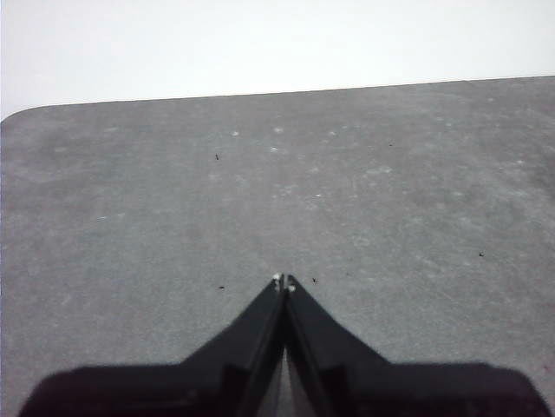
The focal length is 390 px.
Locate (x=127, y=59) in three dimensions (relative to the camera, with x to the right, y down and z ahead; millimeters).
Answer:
(-266, -255, 674)

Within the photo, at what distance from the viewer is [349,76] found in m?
0.74

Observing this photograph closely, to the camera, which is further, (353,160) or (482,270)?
(353,160)

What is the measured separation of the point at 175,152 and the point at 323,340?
1.547 ft

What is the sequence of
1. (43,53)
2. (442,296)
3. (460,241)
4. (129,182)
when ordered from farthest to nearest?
(43,53) > (129,182) > (460,241) > (442,296)

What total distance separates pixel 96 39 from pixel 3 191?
0.34 meters

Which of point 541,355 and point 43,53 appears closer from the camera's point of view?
point 541,355

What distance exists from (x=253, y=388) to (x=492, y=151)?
0.53 meters

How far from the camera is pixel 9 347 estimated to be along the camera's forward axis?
26.0 cm

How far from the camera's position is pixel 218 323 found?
0.28 m

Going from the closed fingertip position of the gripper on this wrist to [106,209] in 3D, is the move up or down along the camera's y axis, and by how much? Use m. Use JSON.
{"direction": "up", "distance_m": 0.026}

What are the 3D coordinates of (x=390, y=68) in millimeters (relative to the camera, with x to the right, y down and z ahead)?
(202, -267, 748)

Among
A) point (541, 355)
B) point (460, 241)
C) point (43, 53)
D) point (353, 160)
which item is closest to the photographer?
point (541, 355)

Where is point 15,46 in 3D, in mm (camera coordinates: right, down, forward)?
(-437, -264, 639)

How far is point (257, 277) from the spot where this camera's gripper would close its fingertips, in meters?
0.19

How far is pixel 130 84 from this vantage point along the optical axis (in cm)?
69.5

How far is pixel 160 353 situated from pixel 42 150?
0.41 meters

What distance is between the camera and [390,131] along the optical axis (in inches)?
22.72

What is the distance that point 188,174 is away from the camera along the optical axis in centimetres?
46.7

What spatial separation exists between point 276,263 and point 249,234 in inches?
1.91

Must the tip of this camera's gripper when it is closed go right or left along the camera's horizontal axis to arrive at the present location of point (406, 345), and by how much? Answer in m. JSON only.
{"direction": "right", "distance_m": 0.080}

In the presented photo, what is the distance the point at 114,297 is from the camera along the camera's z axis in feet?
0.97

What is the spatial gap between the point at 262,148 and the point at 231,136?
64 mm

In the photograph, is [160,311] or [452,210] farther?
[452,210]

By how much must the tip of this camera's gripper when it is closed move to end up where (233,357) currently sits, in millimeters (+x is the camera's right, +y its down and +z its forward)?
(-10, 3, -52)

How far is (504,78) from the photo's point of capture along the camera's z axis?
0.80 meters

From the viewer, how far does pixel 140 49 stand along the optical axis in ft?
2.20
